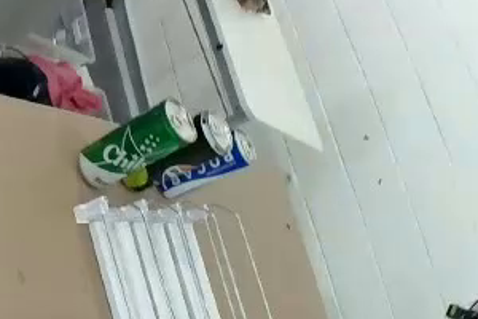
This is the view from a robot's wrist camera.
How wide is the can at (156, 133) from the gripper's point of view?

4.6 cm

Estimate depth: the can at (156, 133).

The can at (156, 133) sits about 57.1 cm away.

